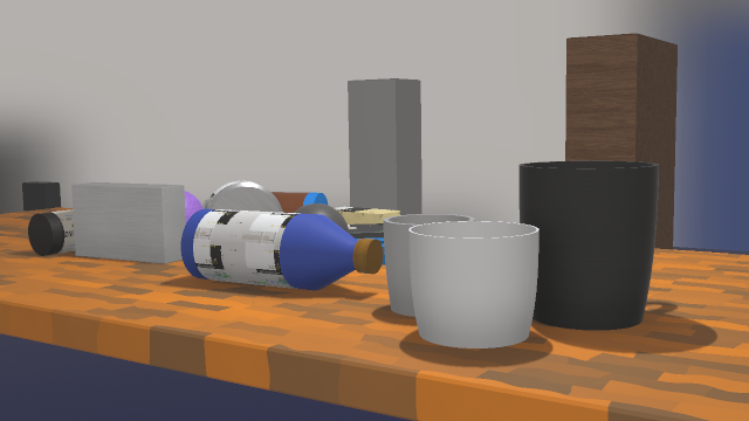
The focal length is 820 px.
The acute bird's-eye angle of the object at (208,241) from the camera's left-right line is 29 degrees.
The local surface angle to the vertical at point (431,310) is 7 degrees.
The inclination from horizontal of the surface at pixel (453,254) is 89 degrees.
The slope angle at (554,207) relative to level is 89 degrees.
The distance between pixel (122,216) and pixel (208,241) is 20.2 cm.
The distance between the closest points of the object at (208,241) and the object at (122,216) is 9.5 cm.
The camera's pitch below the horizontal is 6 degrees.
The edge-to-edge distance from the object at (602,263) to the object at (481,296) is 0.6 cm.
